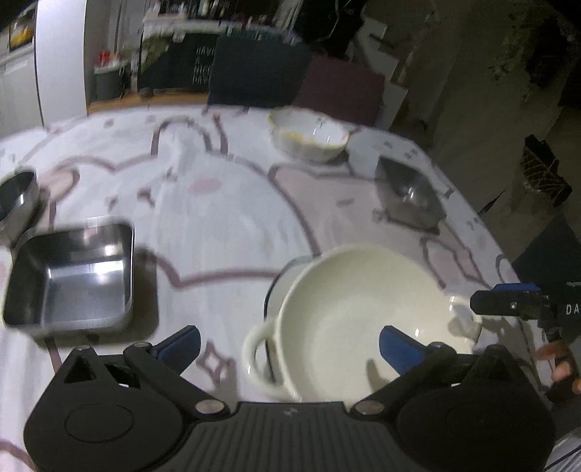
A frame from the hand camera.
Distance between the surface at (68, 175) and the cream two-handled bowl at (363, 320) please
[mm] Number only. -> 433
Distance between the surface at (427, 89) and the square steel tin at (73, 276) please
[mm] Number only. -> 3277
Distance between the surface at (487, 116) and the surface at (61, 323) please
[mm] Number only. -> 2985
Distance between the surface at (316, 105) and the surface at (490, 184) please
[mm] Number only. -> 1724
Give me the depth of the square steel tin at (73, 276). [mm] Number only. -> 209
